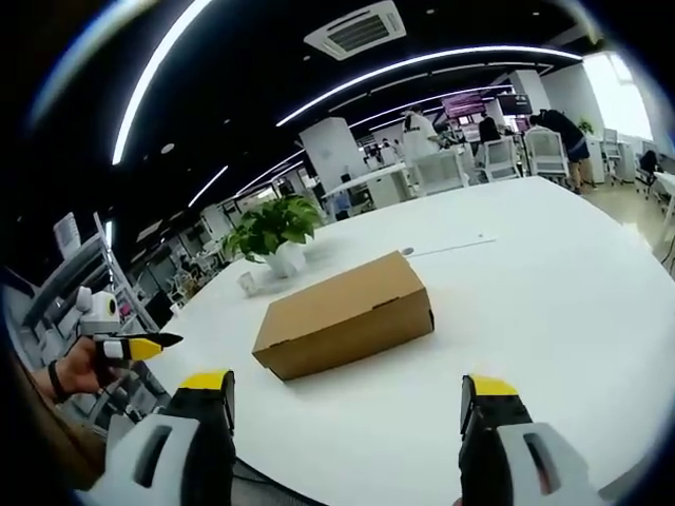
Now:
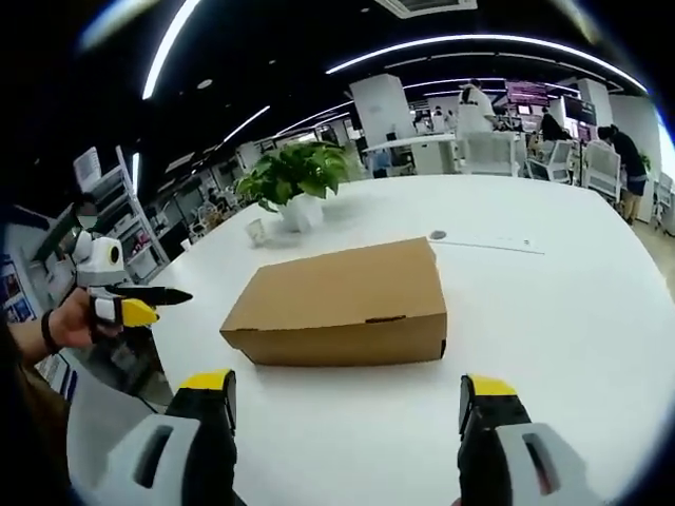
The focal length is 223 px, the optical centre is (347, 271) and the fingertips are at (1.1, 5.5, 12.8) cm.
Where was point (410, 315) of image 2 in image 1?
[401, 296]
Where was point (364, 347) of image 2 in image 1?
[371, 336]
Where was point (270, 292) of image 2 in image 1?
[285, 316]
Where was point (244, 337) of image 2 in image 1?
[272, 355]
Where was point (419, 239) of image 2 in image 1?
[392, 253]
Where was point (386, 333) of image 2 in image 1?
[387, 317]
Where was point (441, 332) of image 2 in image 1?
[426, 304]
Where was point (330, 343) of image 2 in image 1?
[346, 337]
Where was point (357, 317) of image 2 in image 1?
[364, 309]
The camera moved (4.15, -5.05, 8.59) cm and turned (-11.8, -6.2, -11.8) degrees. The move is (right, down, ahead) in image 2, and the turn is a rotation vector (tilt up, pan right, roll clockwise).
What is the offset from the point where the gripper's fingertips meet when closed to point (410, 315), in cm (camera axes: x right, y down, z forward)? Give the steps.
In image 1: (401, 296)
Lens distortion: small
Without the rotation = (401, 296) rotated by (11.8, 6.2, 11.8) degrees = (425, 264)
Parallax in y = 264 − 315 = -51 px
Pixels from centre = 264 − 271 = -7 px
Depth = (focal length × move down − pixels from centre × move ahead) / parallax = (223 × (-5.05) − (-7) × 8.59) / (-51) = (-1126.15 − (-60.13)) / (-51) = -1066.02 / (-51) = 20.9 cm
Right of the camera ≈ 6.3 cm
Down from the camera ≈ 4.3 cm
Offset = (right, down, depth) − fingertips = (6.3, 4.3, 20.9) − (1.1, 5.5, 12.8) = (5.2, -1.2, 8.1) cm
Between the fingers? no
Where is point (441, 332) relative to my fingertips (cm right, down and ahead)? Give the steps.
In image 1: (426, 304)
Lens distortion: small
Without the rotation = (426, 304) rotated by (11.8, 6.2, 11.8) degrees = (449, 277)
Parallax in y = 277 − 332 = -55 px
Pixels from centre = 277 − 271 = 6 px
Depth = (focal length × move down − pixels from centre × move ahead) / parallax = (223 × (-5.05) − 6 × 8.59) / (-55) = (-1126.15 − 51.54) / (-55) = -1177.69 / (-55) = 21.4 cm
Right of the camera ≈ 10.0 cm
Down from the camera ≈ 6.5 cm
Offset = (right, down, depth) − fingertips = (10.0, 6.5, 21.4) − (1.1, 5.5, 12.8) = (8.9, 1.0, 8.6) cm
Between the fingers? no
